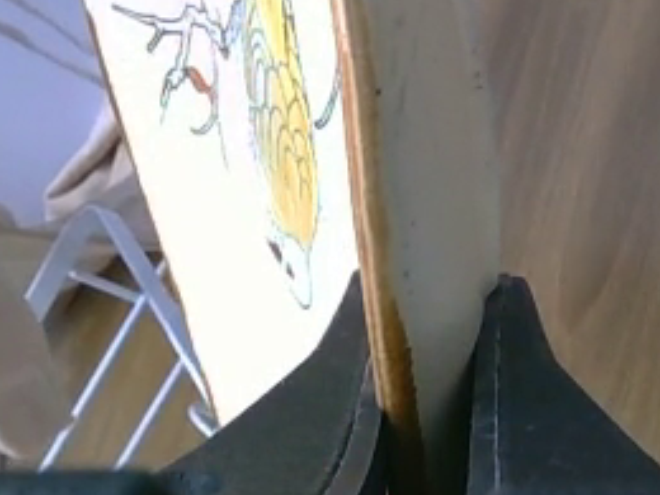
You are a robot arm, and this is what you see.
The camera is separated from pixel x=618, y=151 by 34.3 cm.
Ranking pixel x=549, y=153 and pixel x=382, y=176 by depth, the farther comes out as pixel x=549, y=153.
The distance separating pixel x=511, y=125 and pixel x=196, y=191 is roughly 18.5 cm.
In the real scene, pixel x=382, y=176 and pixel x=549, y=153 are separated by 28.9 cm, point to point.
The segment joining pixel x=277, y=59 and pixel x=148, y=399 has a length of 40.0 cm.
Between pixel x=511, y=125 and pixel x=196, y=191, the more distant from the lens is pixel x=511, y=125.
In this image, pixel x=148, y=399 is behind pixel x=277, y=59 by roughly 37.5 cm.
